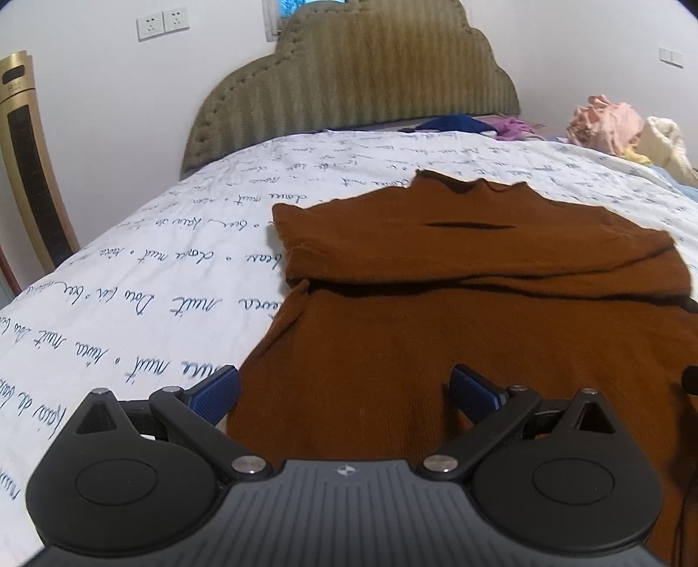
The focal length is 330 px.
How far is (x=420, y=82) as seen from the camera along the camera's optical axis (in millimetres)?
1280

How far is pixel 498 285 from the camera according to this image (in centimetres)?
22.6

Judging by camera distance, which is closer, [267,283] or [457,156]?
[267,283]

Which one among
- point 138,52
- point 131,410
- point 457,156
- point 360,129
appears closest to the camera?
point 131,410

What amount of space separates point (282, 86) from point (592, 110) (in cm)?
112.9

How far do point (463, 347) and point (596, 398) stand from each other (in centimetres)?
10.4

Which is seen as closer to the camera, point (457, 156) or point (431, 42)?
point (457, 156)

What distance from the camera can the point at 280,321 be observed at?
203 millimetres

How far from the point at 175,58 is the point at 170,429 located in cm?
114.0

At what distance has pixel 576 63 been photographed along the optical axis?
1319 millimetres

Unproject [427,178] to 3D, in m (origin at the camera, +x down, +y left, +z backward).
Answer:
(-0.148, -0.109, -0.408)

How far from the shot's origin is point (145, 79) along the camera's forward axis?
718 mm

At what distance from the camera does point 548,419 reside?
85 millimetres

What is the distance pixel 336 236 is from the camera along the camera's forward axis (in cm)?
27.9

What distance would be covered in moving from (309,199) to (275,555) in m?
0.39

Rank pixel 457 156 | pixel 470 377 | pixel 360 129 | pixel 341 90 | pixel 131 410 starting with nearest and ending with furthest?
pixel 131 410
pixel 470 377
pixel 457 156
pixel 341 90
pixel 360 129

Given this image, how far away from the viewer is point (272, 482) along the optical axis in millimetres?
54

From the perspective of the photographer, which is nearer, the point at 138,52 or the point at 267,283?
the point at 267,283

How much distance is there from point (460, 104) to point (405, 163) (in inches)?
54.48

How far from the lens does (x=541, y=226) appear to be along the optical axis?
1.001ft

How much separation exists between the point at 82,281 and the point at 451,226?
15.19 inches

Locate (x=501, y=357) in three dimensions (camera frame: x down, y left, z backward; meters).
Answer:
(0.040, -0.091, -0.173)

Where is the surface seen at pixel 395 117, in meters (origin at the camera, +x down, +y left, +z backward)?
(-0.767, -0.221, -1.298)
